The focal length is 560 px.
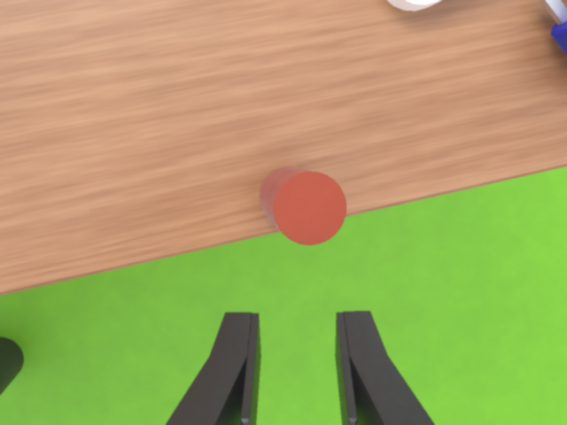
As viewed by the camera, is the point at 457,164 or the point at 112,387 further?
the point at 112,387

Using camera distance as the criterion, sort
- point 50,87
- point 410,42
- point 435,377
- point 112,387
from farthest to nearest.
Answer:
point 435,377, point 112,387, point 410,42, point 50,87

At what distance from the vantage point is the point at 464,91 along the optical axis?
29.9 cm

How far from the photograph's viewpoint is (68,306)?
1073 millimetres

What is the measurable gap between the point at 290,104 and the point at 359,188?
5.8cm

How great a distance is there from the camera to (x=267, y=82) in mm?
284

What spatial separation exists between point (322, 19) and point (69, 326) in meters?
0.96

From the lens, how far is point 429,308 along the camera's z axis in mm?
1177

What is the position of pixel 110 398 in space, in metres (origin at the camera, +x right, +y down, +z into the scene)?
(-0.344, 0.370, 1.105)

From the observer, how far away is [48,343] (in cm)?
107.6

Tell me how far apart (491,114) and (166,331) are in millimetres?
920

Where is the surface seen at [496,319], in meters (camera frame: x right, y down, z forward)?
(0.460, 0.230, 1.202)

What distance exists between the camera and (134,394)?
111.1 centimetres

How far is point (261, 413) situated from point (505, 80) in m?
0.99

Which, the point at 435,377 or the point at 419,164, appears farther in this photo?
the point at 435,377

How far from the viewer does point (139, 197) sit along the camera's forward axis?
0.925 feet

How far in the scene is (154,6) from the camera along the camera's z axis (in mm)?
272
